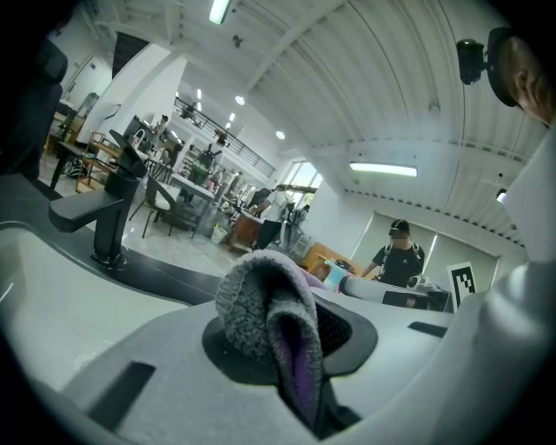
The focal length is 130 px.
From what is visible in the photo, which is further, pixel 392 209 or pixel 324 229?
pixel 324 229

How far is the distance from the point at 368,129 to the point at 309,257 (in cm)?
344.3

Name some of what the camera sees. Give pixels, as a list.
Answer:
- fluffy grey-and-purple fleece cloth [262, 306]

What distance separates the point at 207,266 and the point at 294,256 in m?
2.60

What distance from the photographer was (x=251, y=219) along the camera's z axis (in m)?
2.37

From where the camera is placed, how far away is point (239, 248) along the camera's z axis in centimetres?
242.6

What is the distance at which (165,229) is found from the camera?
1.56 meters

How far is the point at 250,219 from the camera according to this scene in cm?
236.7

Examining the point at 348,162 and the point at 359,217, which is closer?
the point at 348,162

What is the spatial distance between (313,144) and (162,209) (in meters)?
3.19

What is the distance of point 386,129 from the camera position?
4.655ft

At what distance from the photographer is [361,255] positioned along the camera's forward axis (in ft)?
10.83

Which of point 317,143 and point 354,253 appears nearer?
point 317,143

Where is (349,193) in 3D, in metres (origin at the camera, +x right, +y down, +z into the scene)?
(2.194, -0.953, 4.025)

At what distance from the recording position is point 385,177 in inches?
95.25

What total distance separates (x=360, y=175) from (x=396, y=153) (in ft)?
4.13

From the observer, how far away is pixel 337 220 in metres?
4.06

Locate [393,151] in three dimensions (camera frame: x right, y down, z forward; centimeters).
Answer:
(183.7, -118.2, 166.1)
